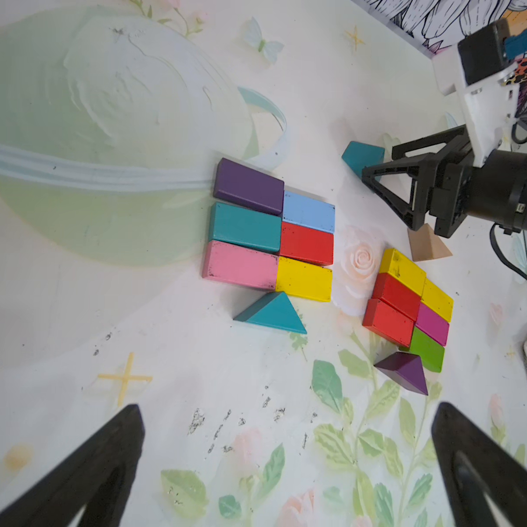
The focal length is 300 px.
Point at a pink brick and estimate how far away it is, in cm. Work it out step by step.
Location: (240, 266)
Endpoints: (204, 258), (277, 272)
Size in pixels = √((277 - 204)² + (272 - 258)²) = 74 px
Real size ≈ 6.1 cm
Depth = focal length · real size / size in pixels = 300 · 6.1 / 74 = 24.7 cm
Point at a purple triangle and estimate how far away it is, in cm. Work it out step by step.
Location: (402, 366)
Endpoints: (398, 383), (418, 356)
Size in pixels = √((418 - 398)² + (383 - 356)²) = 34 px
Real size ≈ 3.4 cm
Depth = focal length · real size / size in pixels = 300 · 3.4 / 34 = 30.0 cm
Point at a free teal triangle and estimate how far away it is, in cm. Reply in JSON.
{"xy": [270, 312], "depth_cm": 23.3}
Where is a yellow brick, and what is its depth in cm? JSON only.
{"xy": [305, 280], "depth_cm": 27.0}
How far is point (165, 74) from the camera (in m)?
0.247
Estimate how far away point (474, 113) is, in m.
0.231
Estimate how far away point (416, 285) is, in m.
0.350
